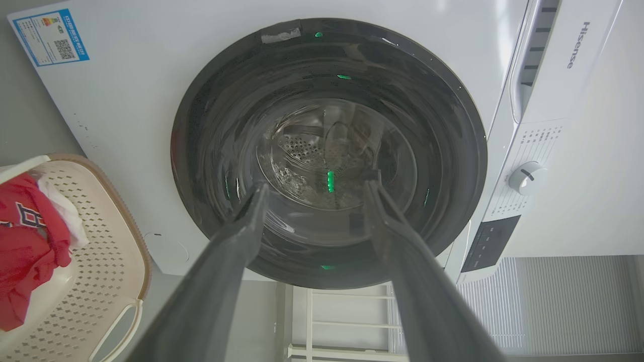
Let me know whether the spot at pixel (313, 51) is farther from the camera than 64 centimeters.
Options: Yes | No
No
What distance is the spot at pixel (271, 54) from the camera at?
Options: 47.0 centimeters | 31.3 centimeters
31.3 centimeters
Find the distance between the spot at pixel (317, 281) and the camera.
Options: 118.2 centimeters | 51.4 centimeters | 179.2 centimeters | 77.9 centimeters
51.4 centimeters
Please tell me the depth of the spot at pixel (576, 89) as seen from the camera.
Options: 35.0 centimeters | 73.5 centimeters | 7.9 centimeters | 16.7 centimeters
35.0 centimeters
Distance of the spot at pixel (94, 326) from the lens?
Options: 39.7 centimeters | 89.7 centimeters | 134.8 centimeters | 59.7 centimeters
39.7 centimeters
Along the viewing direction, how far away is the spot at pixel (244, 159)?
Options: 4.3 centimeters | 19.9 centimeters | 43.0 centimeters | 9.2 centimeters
43.0 centimeters
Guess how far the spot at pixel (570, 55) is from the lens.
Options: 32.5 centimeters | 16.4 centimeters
32.5 centimeters
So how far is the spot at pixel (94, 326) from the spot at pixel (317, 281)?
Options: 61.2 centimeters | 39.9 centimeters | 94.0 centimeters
39.9 centimeters
